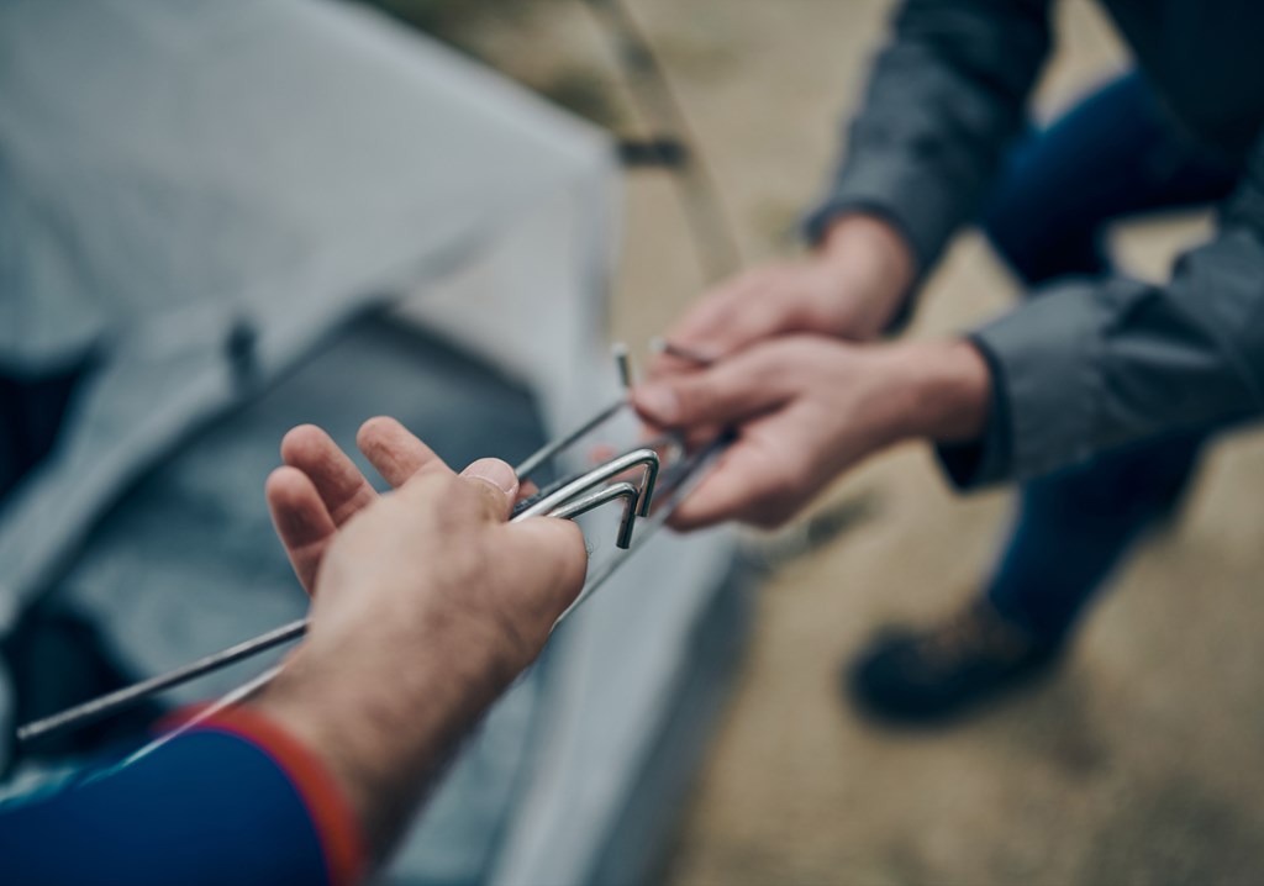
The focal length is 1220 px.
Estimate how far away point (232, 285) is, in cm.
128.7
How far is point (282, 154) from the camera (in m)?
1.221
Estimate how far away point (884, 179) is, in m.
1.008
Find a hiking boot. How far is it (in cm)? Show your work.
Position in the image: (947, 666)
Opposite edges: (846, 686), (1058, 643)
Size in the image = sqrt((1058 - 846)^2 + (686 - 643)^2) = 216 px
Physical size: about 25.0 cm
Depth = focal length * physical size / size in the image = 1220 * 25.0 / 216 = 141.2 cm
